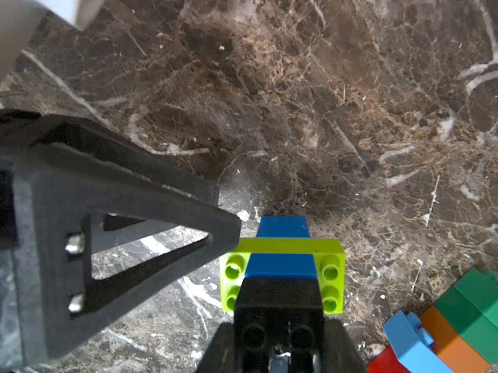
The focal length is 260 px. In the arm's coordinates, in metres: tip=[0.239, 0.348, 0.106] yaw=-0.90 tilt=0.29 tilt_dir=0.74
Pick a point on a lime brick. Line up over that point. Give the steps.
Lime brick: pixel (287, 246)
Spot straight below the gripper: (282, 335)
Gap right in the image ~ 0.002 m
Gap up in the image ~ 0.014 m
Image right, in the arm's axes = (cos(yaw), sin(yaw)) = (cos(-0.90), sin(-0.90)) = (0.622, -0.783)
Image up, in the arm's axes = (-sin(yaw), cos(yaw)) = (0.783, 0.622)
Move = gap right * image right + gap up * image up = 0.002 * (0.622, -0.783) + 0.014 * (0.783, 0.622) = (0.012, 0.007) m
Goal = tip + move = (0.239, 0.348) + (0.012, 0.007) = (0.251, 0.355) m
Distance to move = sqrt(0.012**2 + 0.007**2) = 0.014 m
Lined up already (within 0.02 m)? 0.014 < 0.02, so yes
